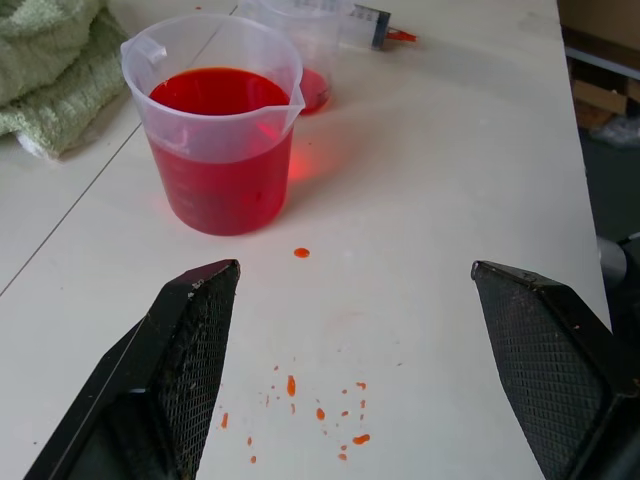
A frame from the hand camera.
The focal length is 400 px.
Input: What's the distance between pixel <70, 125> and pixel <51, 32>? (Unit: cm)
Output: 7.6
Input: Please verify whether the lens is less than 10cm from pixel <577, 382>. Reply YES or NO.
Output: YES
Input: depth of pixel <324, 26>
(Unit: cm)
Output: 29.6
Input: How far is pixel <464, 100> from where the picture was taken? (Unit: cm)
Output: 39.9
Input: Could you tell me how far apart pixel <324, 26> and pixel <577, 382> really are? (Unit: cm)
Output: 30.1
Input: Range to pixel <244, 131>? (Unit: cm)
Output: 20.3
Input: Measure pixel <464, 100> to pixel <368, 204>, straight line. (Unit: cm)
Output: 18.4
